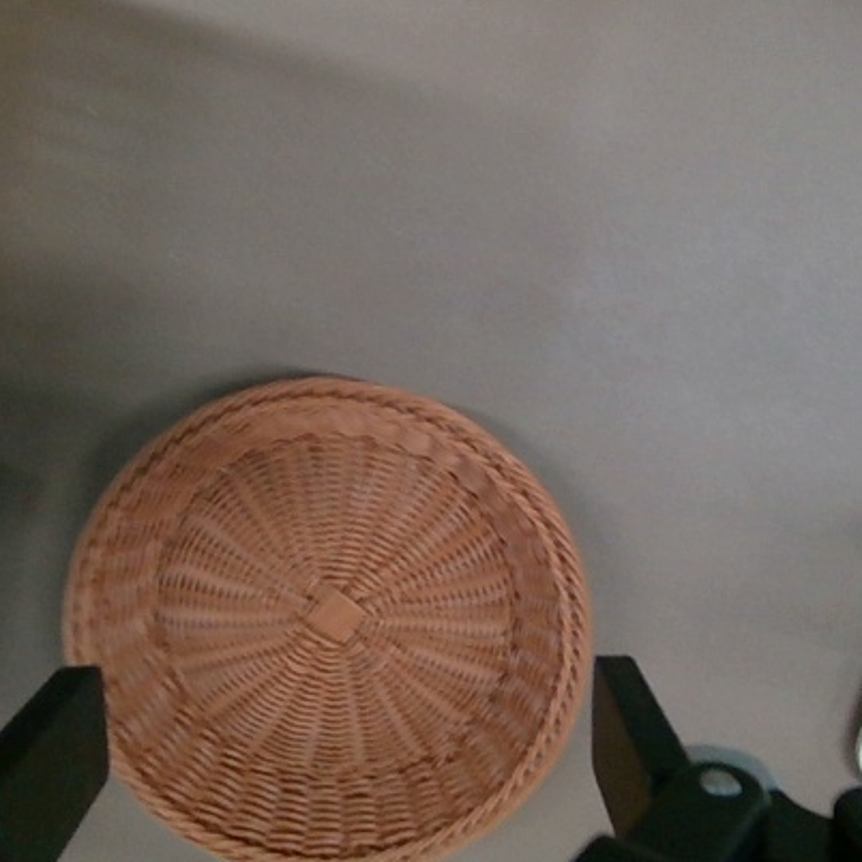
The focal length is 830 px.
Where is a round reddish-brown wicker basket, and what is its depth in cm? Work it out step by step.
Pixel: (327, 590)
Endpoints: (234, 394), (430, 858)
Apparent span = sqrt((430 - 234)^2 + (858 - 394)^2) = 504 px
True span ≈ 29.1 cm
Distance from the camera = focal length * true span / apparent span = 830 * 29.1 / 504 = 47.9 cm
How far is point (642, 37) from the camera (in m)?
0.486
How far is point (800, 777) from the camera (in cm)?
54.5
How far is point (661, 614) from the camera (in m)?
0.528
